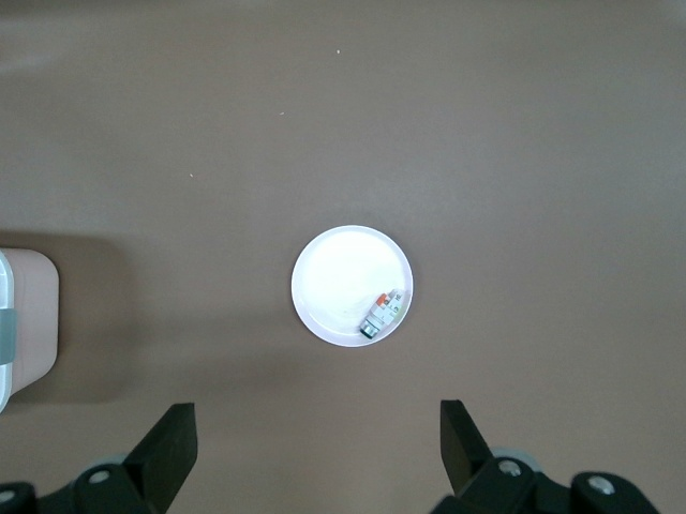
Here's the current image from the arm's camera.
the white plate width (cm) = 18.6
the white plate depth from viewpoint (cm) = 64.1
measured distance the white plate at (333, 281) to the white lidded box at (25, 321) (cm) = 41.2
